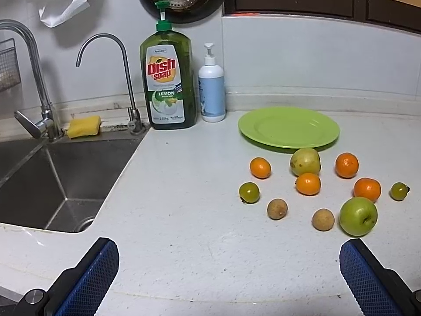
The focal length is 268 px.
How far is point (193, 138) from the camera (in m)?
0.573
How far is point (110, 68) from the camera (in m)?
0.660
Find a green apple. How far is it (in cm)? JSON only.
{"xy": [358, 216], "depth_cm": 29.2}
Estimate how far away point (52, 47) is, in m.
0.614
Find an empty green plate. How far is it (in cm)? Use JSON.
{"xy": [288, 128], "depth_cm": 58.8}
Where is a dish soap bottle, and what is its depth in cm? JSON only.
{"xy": [169, 77], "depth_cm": 54.8}
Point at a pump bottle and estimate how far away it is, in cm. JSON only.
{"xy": [211, 88], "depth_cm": 59.6}
